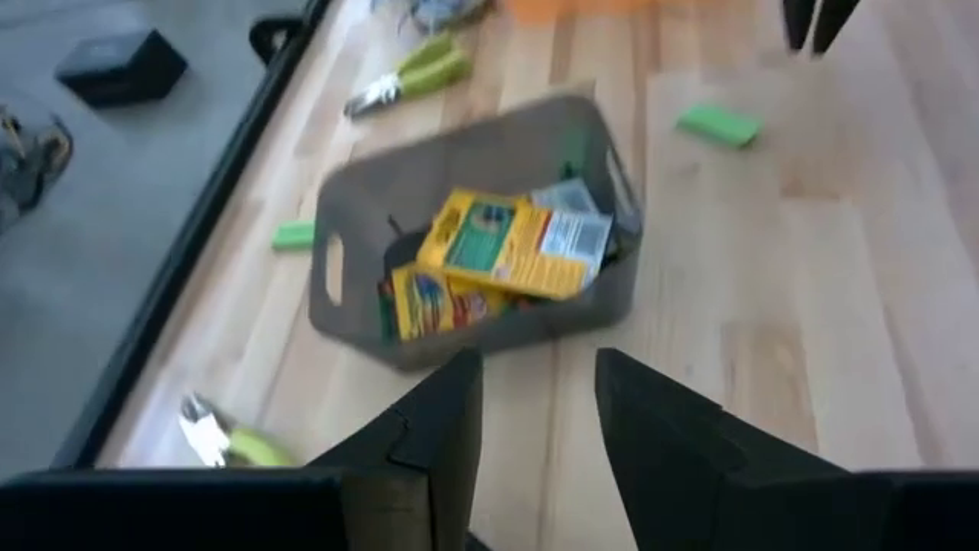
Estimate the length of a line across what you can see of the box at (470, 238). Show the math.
Real span ≈ 15.1 cm
Edge pixels: (445, 134), (497, 350)
Apparent span = √((497 - 445)² + (350 - 134)²) = 222 px
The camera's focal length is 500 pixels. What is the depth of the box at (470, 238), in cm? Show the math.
Distance = focal length · real span / apparent span = 500 · 15.1 / 222 = 34.0 cm
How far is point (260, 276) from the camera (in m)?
0.43
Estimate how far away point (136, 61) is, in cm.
226.9
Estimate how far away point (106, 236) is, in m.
1.98
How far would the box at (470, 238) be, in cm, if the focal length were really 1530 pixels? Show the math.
Distance = focal length · real span / apparent span = 1530 · 15.1 / 222 = 104.1 cm
